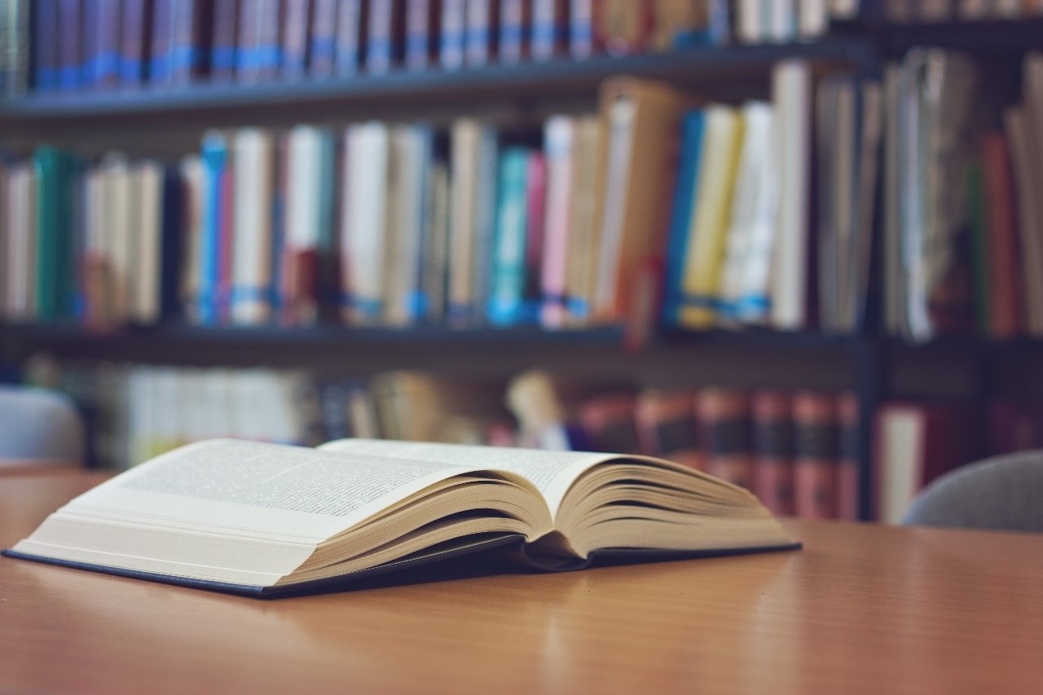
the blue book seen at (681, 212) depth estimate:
2.11 metres
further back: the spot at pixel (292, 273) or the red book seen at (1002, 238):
the spot at pixel (292, 273)
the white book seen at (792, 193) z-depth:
2.04 metres
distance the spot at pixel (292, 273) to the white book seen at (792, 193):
0.65 metres
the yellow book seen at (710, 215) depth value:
2.10 metres
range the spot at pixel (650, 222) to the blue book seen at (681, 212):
0.04 metres
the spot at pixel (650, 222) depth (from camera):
2.14 metres
